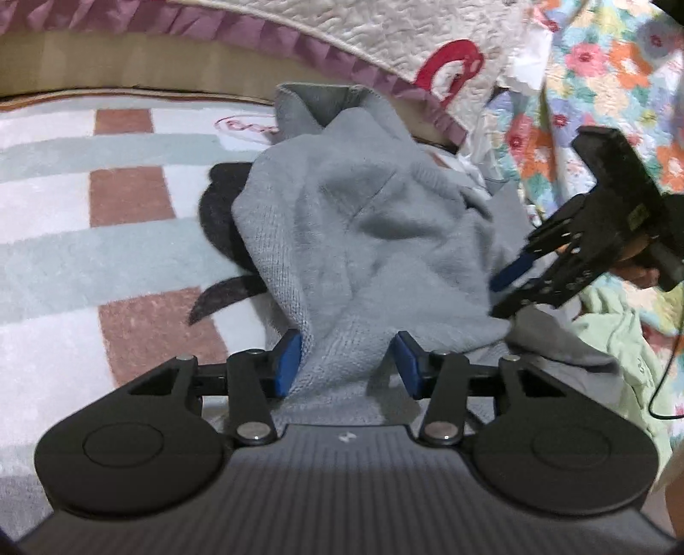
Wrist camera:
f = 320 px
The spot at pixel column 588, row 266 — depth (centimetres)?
Approximately 19.0 centimetres.

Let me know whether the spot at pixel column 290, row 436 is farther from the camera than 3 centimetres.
Yes.

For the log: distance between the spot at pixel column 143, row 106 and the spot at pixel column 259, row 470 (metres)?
Approximately 0.395 metres.

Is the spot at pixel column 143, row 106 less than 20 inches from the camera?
Yes.

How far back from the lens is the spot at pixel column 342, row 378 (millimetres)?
Approximately 138 millimetres.

